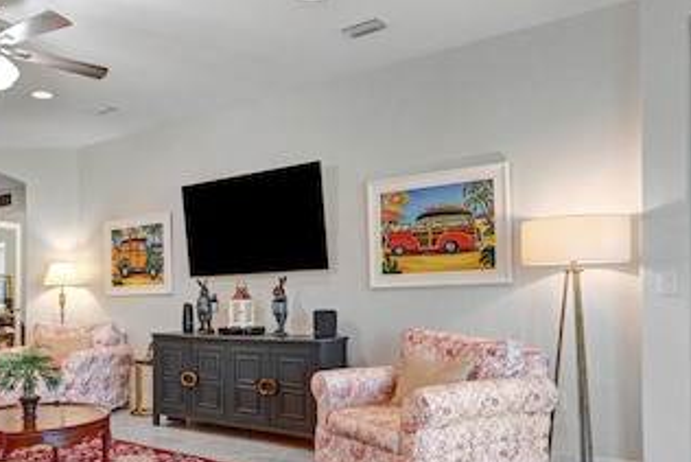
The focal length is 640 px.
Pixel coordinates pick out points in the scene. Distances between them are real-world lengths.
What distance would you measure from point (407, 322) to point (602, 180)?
1.50 m

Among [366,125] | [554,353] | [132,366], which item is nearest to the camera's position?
[554,353]

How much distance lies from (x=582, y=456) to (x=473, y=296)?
1.17 meters

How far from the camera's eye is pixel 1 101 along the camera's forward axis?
17.0 ft

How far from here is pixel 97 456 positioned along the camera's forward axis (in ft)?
13.2

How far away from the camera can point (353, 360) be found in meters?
4.85

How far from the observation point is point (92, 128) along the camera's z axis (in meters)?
6.06

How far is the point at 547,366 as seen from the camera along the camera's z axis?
3.95 meters

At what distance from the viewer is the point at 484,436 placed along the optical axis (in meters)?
3.38

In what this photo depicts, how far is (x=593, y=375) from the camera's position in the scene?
3988mm

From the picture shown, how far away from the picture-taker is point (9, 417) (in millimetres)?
3364

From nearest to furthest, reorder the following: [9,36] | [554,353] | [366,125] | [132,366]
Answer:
1. [9,36]
2. [554,353]
3. [366,125]
4. [132,366]

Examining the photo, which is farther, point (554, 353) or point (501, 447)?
point (554, 353)

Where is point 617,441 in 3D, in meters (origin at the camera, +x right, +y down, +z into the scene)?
(1.56, 1.24, 3.88)

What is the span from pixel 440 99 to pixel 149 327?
11.2ft

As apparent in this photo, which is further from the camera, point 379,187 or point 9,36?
point 379,187

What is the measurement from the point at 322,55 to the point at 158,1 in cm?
132

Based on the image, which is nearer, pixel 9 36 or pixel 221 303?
pixel 9 36

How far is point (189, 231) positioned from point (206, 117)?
1.02m

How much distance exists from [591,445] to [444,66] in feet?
8.51

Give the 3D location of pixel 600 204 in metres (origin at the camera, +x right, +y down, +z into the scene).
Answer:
(1.46, -0.12, 4.09)

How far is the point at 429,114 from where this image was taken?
470 cm

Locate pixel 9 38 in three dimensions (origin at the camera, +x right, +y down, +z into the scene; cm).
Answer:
(-172, -97, 322)
